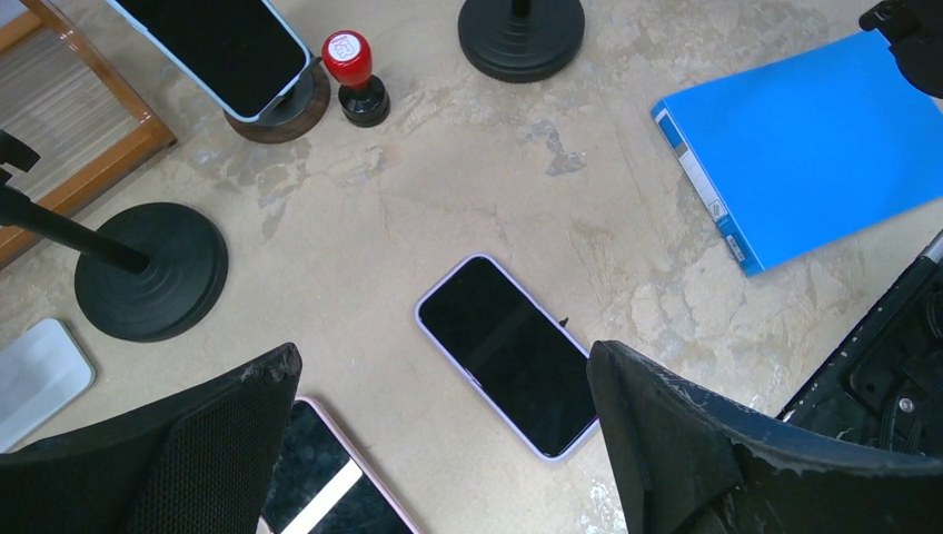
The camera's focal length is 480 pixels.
- Between saying the pink-cased phone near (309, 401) is on the photo's right and saying it is on the photo's left, which is the mistake, the first or the second?
- the first
- I want to add a text label beside the pink-cased phone on its side away from the gripper. Should it go to the right or left of the pink-cased phone?
- left
